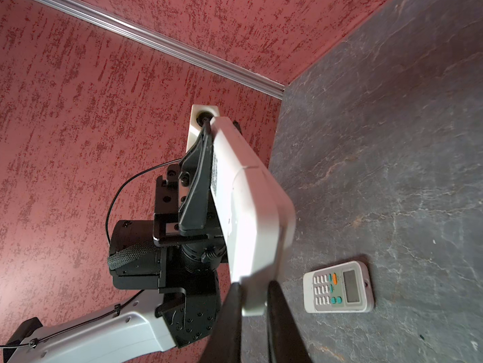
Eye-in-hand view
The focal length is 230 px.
Query: After going 3 in forward, am I still short of the white remote control?
Result: yes
Query: Measure the sideways offset of the white remote control from the jaws.
Result: right 4.8 in
